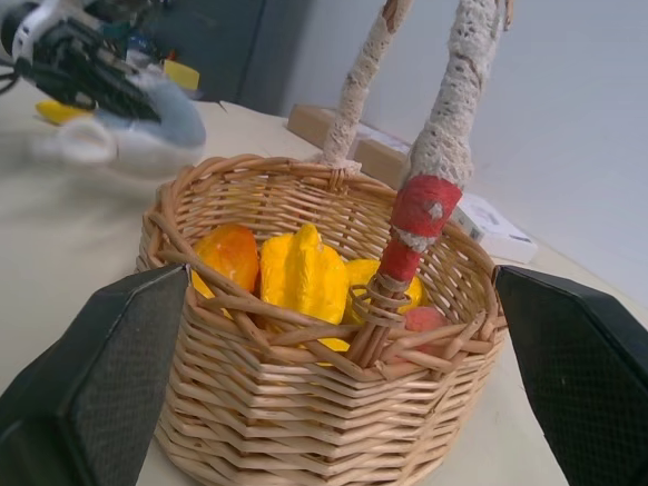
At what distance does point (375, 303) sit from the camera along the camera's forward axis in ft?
0.47

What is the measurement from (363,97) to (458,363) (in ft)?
0.66

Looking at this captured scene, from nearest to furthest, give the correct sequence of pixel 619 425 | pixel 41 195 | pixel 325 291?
1. pixel 619 425
2. pixel 325 291
3. pixel 41 195

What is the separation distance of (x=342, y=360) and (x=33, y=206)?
0.31 m

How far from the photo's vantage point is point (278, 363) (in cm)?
15.1

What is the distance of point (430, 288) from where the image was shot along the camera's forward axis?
319 millimetres

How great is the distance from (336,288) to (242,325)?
5.12 inches

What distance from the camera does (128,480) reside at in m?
0.07

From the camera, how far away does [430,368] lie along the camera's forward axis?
0.529 ft

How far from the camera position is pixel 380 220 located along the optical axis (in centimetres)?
33.6

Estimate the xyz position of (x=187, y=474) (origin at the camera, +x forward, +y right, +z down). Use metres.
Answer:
(0.191, -0.061, 0.103)

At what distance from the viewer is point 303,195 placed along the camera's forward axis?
0.33 m

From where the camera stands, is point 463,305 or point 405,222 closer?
point 405,222

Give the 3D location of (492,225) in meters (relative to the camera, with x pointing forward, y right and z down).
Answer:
(0.644, 0.245, -0.026)

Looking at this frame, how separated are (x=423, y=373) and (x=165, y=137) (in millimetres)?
272

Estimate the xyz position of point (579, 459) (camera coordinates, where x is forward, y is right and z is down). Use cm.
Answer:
(6.9, 4.0, 3.4)

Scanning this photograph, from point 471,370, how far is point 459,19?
13.1cm

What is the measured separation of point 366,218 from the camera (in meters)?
0.34

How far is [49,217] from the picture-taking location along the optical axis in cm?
33.5

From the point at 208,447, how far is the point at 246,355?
5.5 centimetres

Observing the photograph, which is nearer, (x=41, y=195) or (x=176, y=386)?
(x=176, y=386)

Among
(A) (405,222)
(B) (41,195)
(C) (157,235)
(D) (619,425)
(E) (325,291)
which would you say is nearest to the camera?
(D) (619,425)

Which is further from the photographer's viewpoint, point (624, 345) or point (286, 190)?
point (286, 190)
